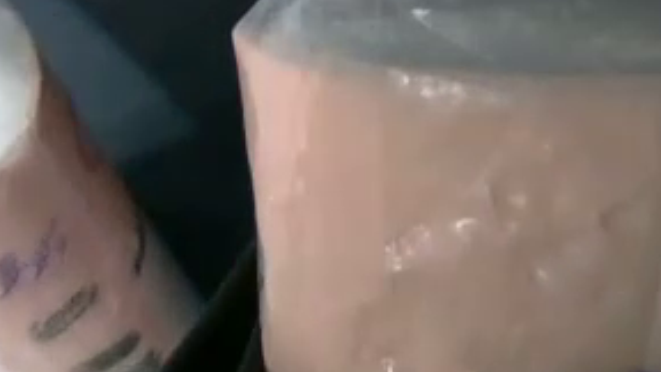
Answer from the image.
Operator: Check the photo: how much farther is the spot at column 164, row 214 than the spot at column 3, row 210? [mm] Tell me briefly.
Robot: Roughly 214 mm.
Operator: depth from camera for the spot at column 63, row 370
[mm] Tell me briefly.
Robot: About 252 mm from the camera.
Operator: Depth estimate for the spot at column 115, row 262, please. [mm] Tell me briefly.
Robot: Somewhere near 242 mm.
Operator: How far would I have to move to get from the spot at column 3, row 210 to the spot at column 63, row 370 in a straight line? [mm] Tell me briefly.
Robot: Just about 77 mm.
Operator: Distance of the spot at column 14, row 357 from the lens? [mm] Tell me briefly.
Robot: Around 237 mm.
